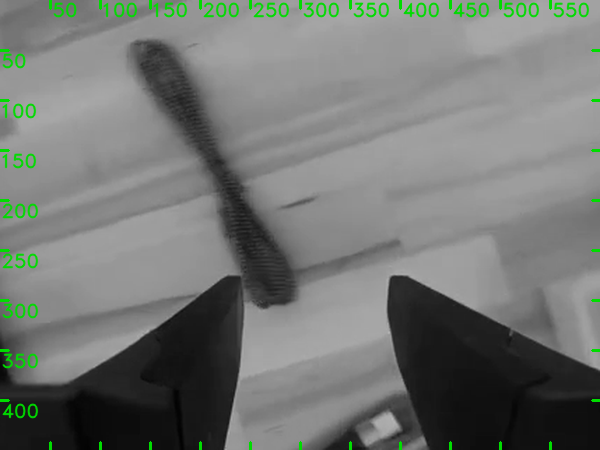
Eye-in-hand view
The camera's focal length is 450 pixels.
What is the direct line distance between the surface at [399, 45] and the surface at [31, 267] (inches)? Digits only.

10.0

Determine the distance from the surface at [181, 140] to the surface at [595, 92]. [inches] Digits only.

9.2

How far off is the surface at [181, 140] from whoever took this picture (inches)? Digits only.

10.2

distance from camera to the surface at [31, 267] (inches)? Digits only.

10.5

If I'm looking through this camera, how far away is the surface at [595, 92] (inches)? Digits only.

10.0

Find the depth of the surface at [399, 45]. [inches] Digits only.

10.0

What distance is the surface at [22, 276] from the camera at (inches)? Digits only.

10.5

